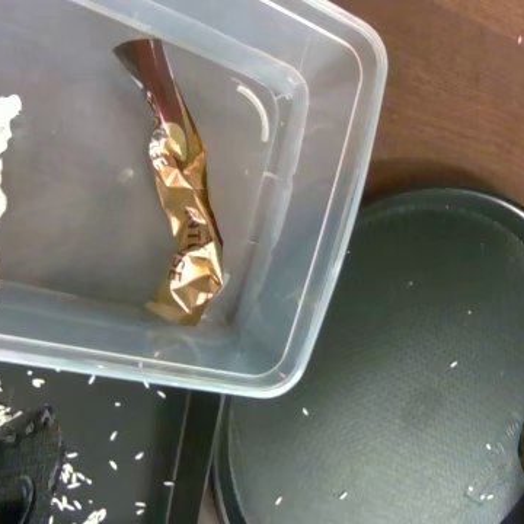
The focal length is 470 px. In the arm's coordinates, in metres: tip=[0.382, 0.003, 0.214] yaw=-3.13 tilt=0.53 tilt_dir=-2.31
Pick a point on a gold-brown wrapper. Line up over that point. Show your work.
Gold-brown wrapper: at (192, 284)
Spot straight below the gripper: (169, 294)
Offset right in the image ≈ 0.013 m
Offset up in the image ≈ 0.006 m
Image right, in the arm's axes = (cos(yaw), sin(yaw)) = (cos(-3.13), sin(-3.13)) = (-1.000, -0.012)
Image up, in the arm's axes = (-sin(yaw), cos(yaw)) = (0.012, -1.000)
Move = offset right × image right + offset up × image up = 0.013 × (-1.000, -0.012) + 0.006 × (0.012, -1.000) = (-0.013, -0.006) m
New position = tip + move = (0.382, 0.003) + (-0.013, -0.006) = (0.369, -0.003) m
Distance to move = √((-0.013)² + (-0.006)²) = 0.014 m
Lined up before moving (within 0.02 m)? 0.014 < 0.02, so yes
